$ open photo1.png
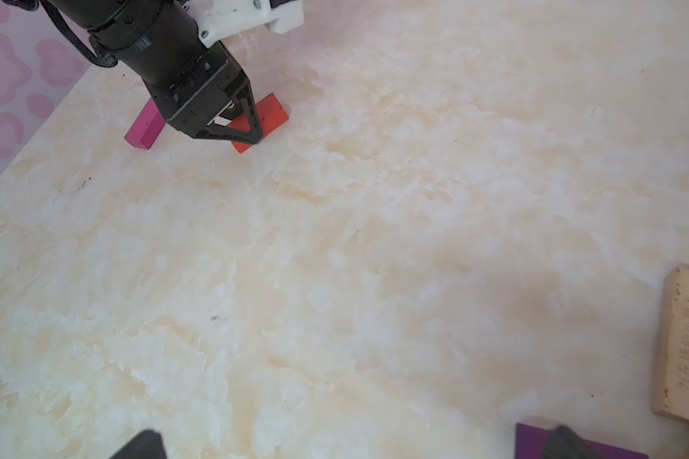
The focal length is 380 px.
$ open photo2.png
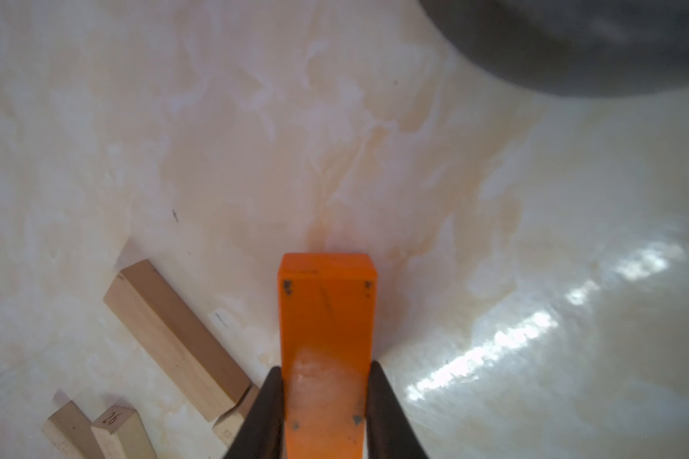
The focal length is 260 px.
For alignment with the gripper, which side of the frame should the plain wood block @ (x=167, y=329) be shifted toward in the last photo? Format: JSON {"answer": "right"}
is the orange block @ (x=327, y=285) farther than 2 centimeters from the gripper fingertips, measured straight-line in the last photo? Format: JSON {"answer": true}
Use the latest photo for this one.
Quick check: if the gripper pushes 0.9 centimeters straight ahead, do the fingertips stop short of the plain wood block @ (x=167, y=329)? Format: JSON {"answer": true}
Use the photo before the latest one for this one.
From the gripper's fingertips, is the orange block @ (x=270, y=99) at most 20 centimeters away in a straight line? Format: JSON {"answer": false}
